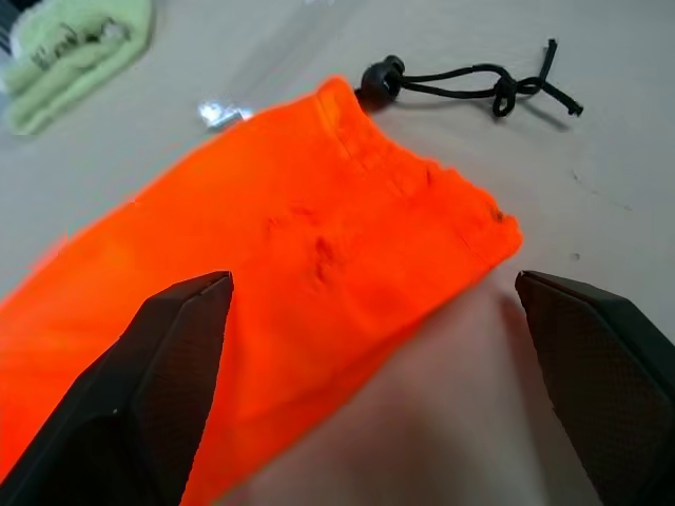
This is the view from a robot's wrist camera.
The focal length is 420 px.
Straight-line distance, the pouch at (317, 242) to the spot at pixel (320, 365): 33 millimeters.
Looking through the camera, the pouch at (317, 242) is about 115 millimeters away.
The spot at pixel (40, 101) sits 355 millimeters from the camera.
